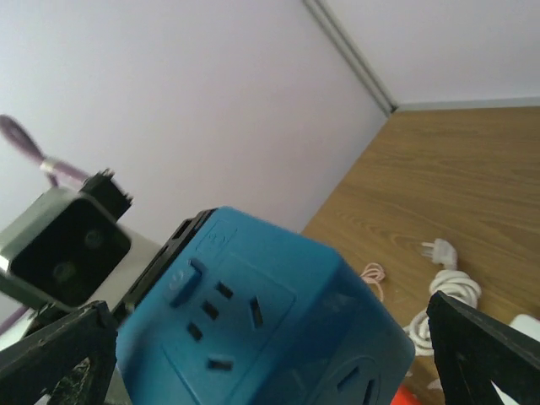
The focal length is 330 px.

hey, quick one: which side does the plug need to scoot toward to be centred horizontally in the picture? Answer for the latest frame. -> left
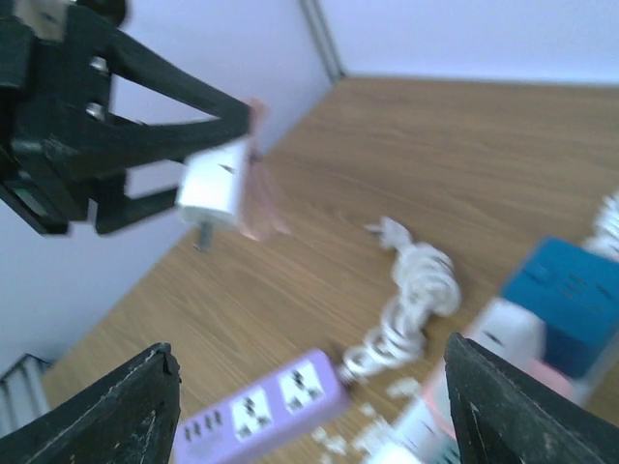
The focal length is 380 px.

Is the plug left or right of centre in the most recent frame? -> left
